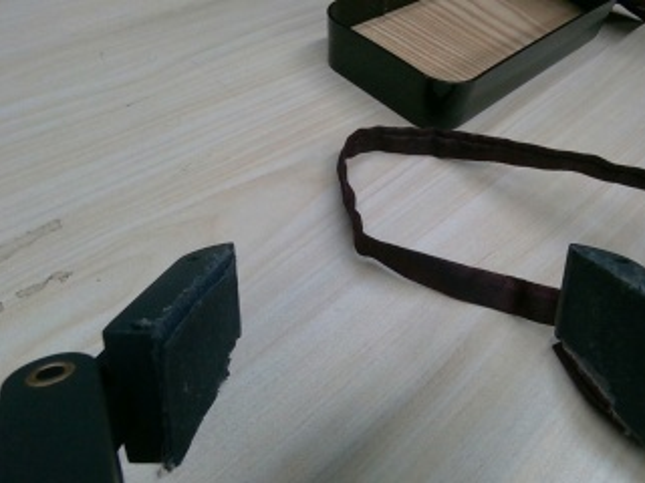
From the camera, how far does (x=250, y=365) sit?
0.154m

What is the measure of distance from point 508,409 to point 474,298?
4.3 centimetres

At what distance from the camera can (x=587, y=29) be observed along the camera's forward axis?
0.273 metres

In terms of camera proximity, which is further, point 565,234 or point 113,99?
point 113,99

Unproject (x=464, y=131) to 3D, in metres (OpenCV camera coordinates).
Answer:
(0.072, -0.055, 0.215)

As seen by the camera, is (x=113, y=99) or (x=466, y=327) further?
(x=113, y=99)

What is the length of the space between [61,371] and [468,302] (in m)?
0.140

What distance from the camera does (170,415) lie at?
69 mm

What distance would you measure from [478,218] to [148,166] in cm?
15.4

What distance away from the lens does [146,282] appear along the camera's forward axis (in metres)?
0.173

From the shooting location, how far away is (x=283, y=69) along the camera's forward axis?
0.258 meters

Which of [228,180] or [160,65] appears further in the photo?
[160,65]

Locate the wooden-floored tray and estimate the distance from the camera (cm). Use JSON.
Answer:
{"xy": [458, 51], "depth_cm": 26.2}

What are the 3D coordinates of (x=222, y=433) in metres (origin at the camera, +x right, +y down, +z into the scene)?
(-0.031, 0.061, 0.141)

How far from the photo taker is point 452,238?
18.9 centimetres

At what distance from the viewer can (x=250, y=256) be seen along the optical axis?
0.594 ft

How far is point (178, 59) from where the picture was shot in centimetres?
26.0

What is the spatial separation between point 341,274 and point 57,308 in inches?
4.11
